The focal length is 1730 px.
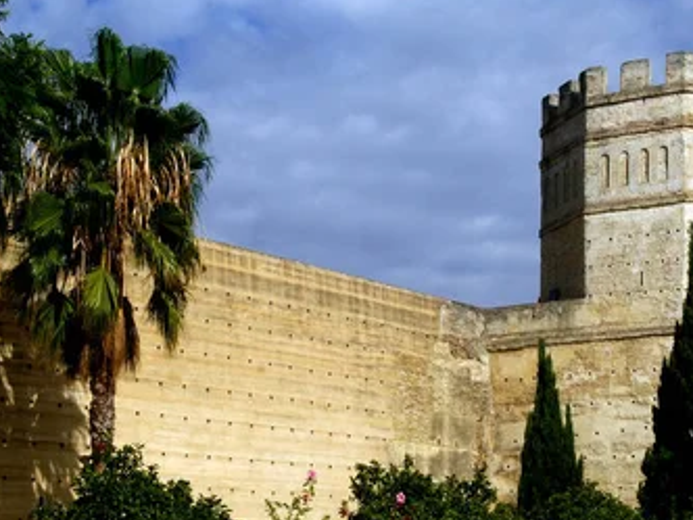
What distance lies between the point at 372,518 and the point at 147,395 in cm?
499

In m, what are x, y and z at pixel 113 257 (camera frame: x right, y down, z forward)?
(-2.51, -0.02, 18.75)

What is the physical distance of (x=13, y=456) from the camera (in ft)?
70.4

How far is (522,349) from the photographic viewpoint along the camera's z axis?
30335mm

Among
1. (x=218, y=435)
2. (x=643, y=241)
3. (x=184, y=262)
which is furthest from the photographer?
(x=643, y=241)

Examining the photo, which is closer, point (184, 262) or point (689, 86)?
point (184, 262)

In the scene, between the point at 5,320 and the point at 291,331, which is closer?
the point at 5,320

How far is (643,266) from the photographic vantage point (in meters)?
29.4

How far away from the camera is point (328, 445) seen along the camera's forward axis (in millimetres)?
27246

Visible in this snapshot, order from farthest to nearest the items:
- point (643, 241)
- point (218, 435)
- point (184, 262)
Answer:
point (643, 241) → point (218, 435) → point (184, 262)

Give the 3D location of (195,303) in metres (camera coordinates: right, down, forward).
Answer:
(-2.17, 0.63, 24.86)

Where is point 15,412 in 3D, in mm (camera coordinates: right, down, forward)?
(-4101, 1889, 21559)

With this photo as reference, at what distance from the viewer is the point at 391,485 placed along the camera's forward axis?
21.8 meters

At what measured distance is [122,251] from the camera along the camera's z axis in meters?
18.8

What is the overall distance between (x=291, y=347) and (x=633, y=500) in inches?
249

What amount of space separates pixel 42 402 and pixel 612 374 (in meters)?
11.0

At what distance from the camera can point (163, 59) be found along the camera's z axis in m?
19.2

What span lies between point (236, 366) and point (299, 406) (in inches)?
65.0

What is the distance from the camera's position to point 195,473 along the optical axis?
24.5 m

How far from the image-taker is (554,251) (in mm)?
31429

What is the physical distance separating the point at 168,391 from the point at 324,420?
148 inches

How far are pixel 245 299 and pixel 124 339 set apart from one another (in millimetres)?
7154

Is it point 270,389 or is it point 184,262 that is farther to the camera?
point 270,389
